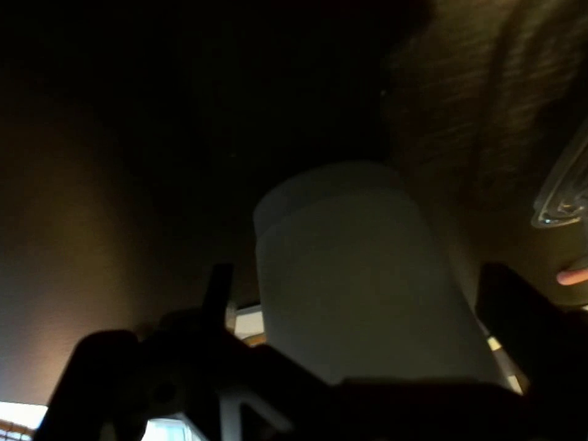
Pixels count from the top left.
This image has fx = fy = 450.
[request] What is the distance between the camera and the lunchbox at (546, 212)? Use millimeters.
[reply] 216 mm
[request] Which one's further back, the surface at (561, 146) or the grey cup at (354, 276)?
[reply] The surface at (561, 146)
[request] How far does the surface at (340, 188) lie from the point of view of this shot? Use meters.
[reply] 0.150 m
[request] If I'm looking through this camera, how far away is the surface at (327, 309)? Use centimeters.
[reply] 12.9 cm
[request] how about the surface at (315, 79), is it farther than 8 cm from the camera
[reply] Yes
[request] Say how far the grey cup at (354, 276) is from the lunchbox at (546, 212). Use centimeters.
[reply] 13.2 cm
